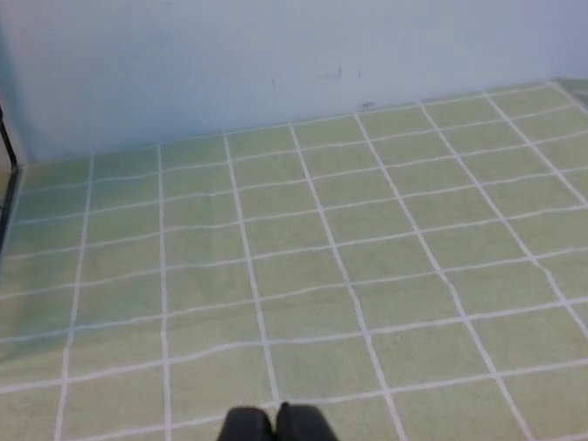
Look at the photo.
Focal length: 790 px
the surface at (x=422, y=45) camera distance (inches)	23
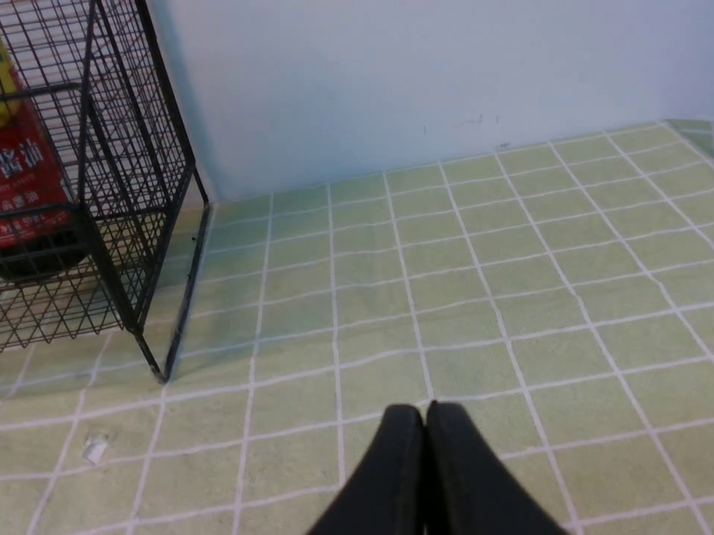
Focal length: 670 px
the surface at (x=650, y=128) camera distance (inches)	23
